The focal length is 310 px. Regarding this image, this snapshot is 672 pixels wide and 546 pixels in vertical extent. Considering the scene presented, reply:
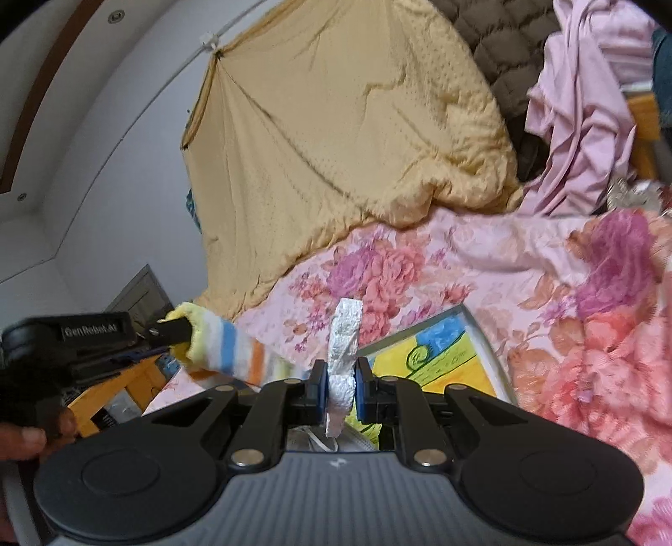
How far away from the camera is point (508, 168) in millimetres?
529

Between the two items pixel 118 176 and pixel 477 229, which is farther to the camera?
pixel 118 176

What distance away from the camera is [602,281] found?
8.77 inches

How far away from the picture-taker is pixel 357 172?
788 millimetres

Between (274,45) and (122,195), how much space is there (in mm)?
1196

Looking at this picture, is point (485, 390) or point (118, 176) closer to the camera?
point (485, 390)

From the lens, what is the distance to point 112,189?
142.6cm

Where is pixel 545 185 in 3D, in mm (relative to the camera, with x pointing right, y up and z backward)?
(313, 162, -378)

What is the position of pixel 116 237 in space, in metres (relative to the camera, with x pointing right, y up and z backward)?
(-1.375, 0.338, -1.546)

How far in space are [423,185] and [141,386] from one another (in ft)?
2.700

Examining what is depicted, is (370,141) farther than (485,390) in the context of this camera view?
Yes

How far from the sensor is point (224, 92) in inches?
40.51

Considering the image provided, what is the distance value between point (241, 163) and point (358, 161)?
17.49 inches

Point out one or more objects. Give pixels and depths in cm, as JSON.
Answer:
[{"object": "flat picture book", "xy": [441, 357], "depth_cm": 36.5}]

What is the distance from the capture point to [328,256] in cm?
75.5

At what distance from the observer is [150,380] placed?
0.695 metres

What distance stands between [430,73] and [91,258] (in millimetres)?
2279

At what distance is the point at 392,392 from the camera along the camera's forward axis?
97mm
